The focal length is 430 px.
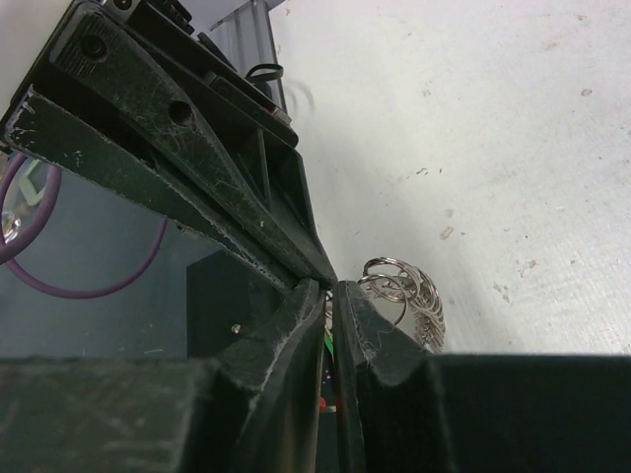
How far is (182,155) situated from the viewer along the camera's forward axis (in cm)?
15.2

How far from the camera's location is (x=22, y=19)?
13.3cm

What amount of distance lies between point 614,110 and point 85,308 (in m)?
0.539

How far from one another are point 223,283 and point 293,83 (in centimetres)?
24.1

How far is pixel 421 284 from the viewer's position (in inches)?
11.52

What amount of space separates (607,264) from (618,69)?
152mm

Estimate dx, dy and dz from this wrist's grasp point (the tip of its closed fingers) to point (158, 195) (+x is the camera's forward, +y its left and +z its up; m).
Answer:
(0.008, 0.061, 0.033)

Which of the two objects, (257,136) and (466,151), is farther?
(466,151)

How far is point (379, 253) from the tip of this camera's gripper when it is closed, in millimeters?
187

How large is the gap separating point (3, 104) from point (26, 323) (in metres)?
0.496

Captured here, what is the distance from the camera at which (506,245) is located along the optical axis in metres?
0.282

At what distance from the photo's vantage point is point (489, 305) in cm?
27.1

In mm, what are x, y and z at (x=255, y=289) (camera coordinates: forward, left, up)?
(375, 51, -46)

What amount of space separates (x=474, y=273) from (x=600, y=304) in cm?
7.5

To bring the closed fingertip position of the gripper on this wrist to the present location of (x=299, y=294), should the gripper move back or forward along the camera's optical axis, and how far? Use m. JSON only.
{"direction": "back", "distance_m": 0.025}

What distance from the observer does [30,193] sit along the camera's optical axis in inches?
27.34

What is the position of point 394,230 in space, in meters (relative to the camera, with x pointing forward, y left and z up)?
(0.332, -0.062, 0.005)

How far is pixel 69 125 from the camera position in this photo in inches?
5.87

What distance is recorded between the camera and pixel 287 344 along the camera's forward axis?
8.8cm

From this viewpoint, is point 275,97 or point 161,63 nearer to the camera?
point 161,63

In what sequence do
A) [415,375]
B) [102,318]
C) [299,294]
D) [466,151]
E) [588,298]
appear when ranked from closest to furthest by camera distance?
[415,375]
[299,294]
[588,298]
[466,151]
[102,318]

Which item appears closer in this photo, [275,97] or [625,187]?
[625,187]

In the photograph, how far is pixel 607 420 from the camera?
0.030 metres

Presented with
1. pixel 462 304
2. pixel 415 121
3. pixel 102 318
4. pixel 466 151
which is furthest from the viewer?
pixel 102 318

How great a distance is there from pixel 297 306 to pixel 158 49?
4.55 inches

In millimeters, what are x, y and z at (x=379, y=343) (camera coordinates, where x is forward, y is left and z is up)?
(87, -13, -22)

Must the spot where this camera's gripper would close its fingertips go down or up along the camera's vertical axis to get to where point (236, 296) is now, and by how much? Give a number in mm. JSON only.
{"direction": "down", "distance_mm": 35}
